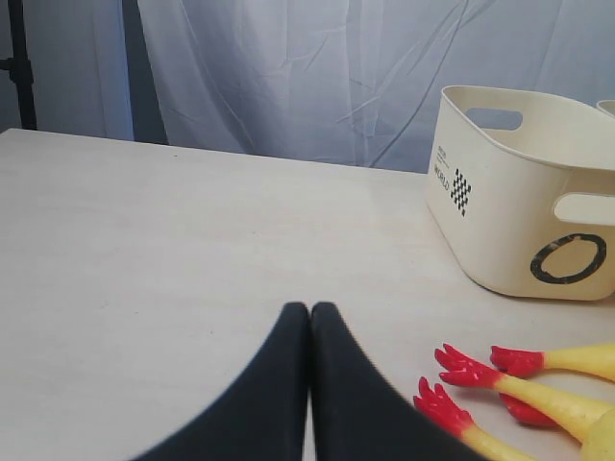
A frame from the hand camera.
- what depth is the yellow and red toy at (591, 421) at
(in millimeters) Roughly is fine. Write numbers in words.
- Two hundred ninety millimetres
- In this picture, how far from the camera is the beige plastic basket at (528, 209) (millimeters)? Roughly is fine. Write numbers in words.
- Four hundred six millimetres
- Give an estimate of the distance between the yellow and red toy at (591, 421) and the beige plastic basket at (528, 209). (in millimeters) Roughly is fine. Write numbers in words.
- One hundred seventy-four millimetres
